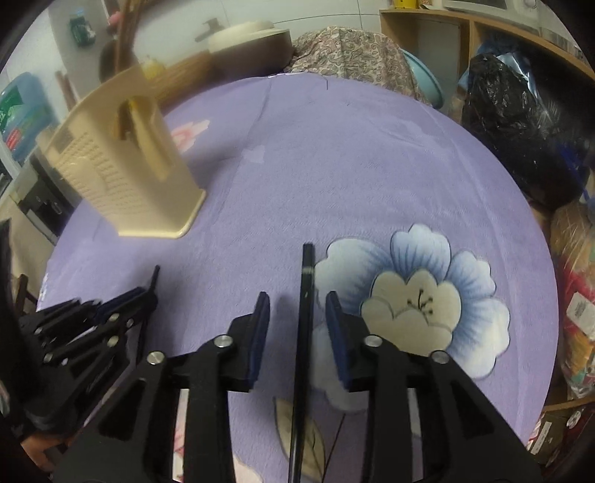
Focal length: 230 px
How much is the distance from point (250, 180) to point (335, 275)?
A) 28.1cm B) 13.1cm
B
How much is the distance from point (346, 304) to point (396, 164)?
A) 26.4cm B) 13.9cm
B
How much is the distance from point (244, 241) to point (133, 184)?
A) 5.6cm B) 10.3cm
B
